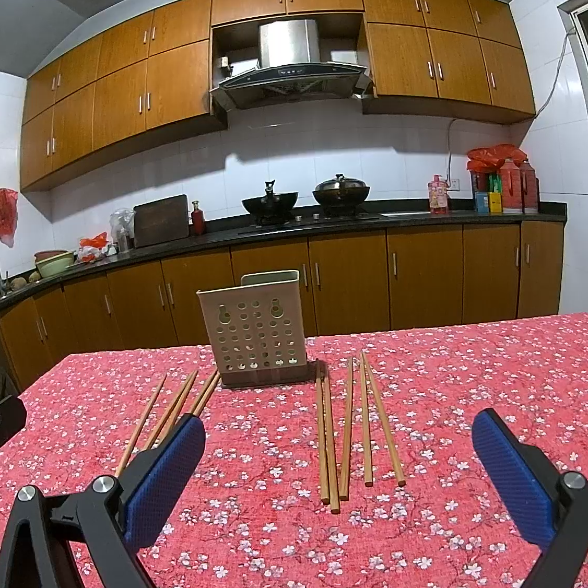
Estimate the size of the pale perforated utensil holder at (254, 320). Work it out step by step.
Actual size: about 15.7 cm
Edges: (247, 274), (259, 384)
Size in the image = sqrt((259 - 247)^2 + (384 - 274)^2) = 111 px
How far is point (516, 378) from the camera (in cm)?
39.3
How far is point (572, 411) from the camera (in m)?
0.303
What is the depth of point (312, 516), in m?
0.231
